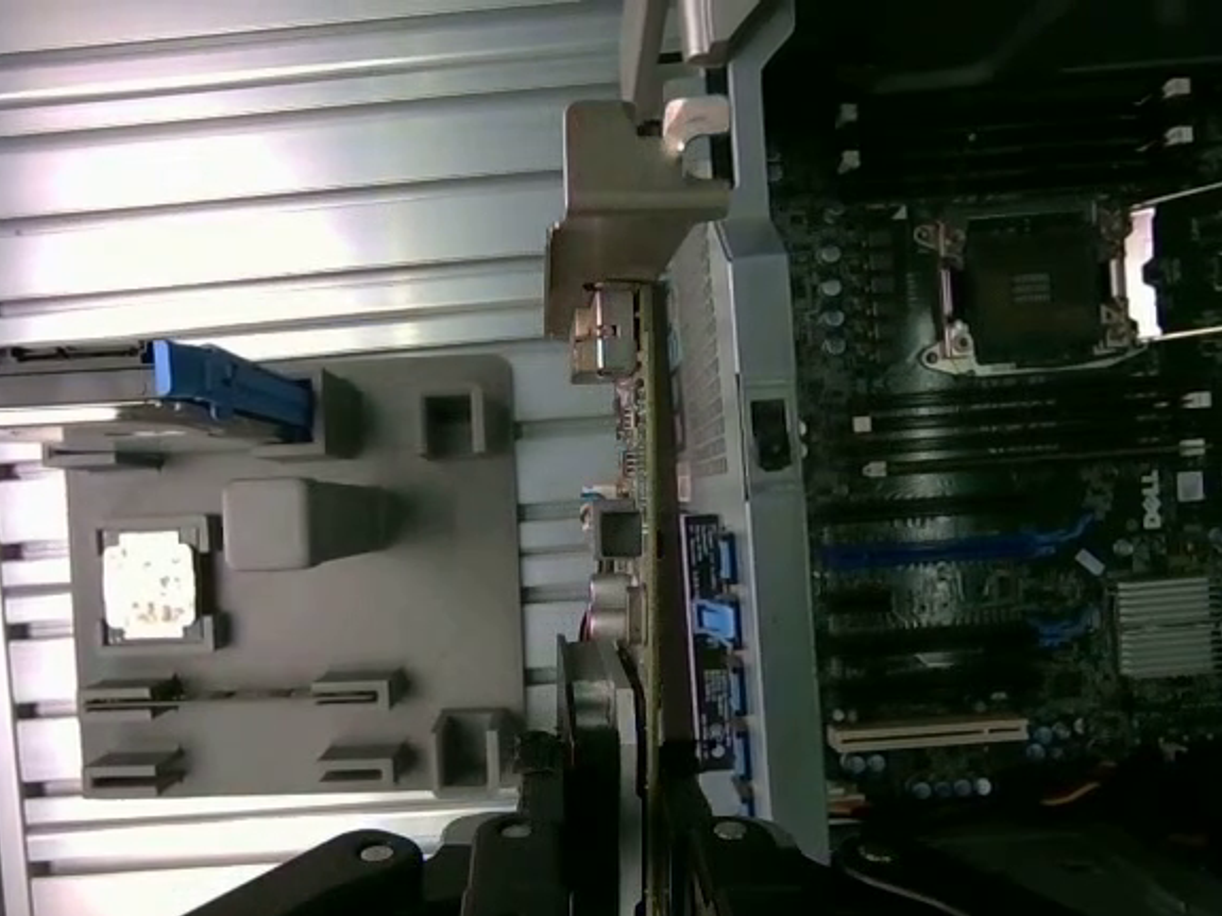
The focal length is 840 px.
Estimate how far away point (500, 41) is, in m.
0.400
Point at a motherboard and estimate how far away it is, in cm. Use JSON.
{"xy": [1019, 256], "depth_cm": 37.5}
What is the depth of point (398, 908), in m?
0.097
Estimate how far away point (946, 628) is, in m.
0.382
